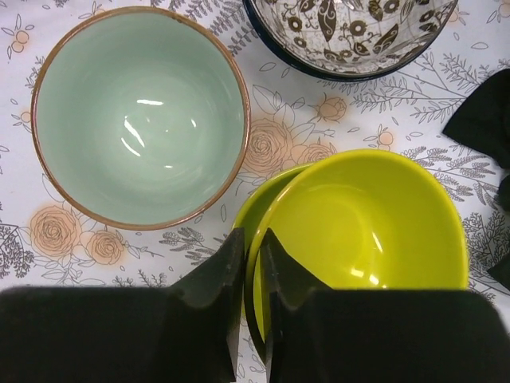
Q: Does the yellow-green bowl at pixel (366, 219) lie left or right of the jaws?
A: right
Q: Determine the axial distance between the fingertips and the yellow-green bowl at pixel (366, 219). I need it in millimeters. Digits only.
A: 17
